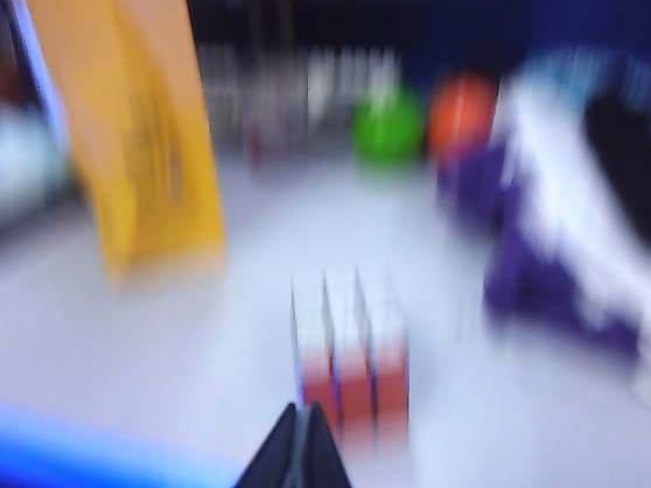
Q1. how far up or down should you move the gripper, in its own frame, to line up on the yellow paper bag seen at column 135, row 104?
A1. 0.051 m down

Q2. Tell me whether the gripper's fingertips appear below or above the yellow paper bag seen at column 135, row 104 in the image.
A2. Below

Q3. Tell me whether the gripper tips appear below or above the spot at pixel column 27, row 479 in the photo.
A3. Above

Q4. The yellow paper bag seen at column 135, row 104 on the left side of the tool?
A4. Yes

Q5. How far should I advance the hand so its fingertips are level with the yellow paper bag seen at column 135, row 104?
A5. 0.285 m

